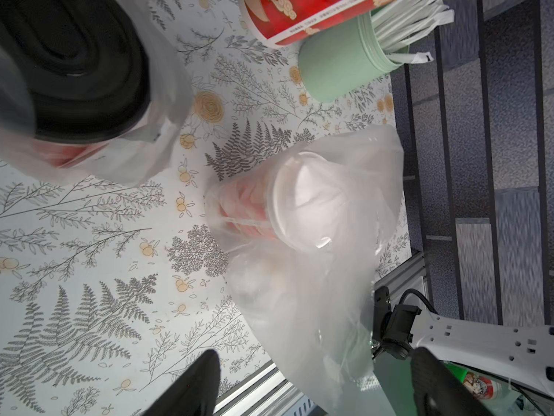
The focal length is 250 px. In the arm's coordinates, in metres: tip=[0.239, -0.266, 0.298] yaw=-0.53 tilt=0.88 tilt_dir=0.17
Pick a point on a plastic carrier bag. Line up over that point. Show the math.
Plastic carrier bag: at (302, 217)
Going straight down, the gripper lands at: (158, 274)
Error right in the picture ≈ 0.064 m
Error up in the picture ≈ 0.057 m
Picture right, in the arm's axes = (cos(yaw), sin(yaw)) = (cos(-0.53), sin(-0.53)) = (0.863, -0.506)
Picture up, in the arm's axes = (-sin(yaw), cos(yaw)) = (0.506, 0.863)
Move = error right · picture right + error up · picture up = 0.064 · (0.863, -0.506) + 0.057 · (0.506, 0.863) = (0.084, 0.017) m
New position = tip + move = (0.239, -0.266) + (0.084, 0.017) = (0.323, -0.249) m
Length of the move = √(0.084² + 0.017²) = 0.086 m
Lined up before moving (within 0.02 m)? 0.086 ≥ 0.02, so no
